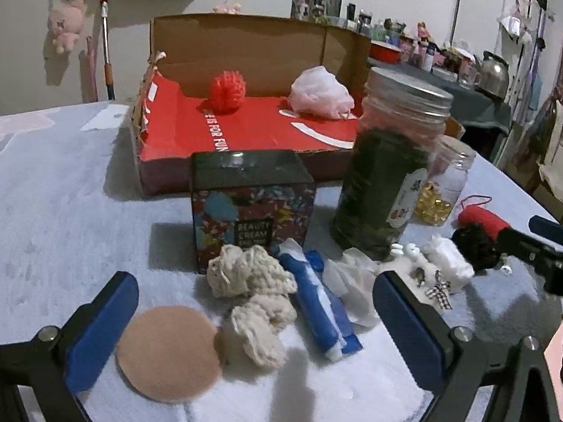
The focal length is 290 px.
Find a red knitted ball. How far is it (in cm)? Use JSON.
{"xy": [229, 91], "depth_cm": 36.1}
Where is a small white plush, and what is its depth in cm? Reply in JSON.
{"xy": [430, 270], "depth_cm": 16.9}
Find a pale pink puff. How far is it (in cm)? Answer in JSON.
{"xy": [322, 93], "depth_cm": 38.0}
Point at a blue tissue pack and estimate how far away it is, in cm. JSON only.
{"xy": [322, 307], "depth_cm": 14.3}
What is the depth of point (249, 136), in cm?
32.7
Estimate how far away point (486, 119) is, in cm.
109.6
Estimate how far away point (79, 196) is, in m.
0.215
